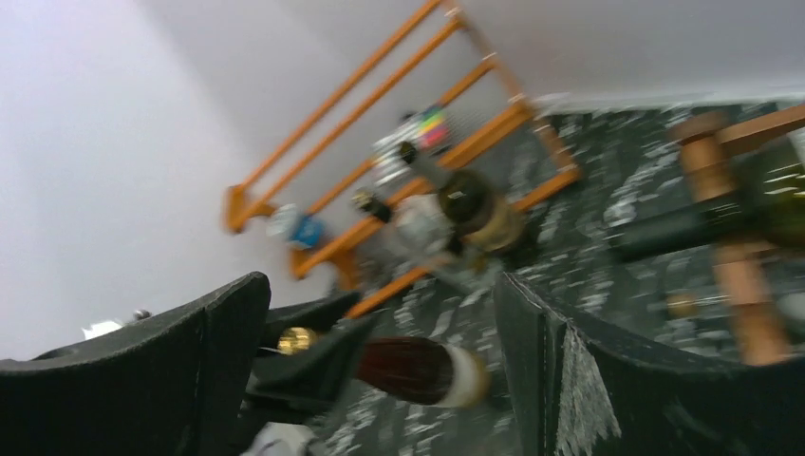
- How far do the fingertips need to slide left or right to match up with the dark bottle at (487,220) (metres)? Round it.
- Right: 0.12 metres
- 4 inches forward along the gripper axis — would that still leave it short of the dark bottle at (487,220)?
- Yep
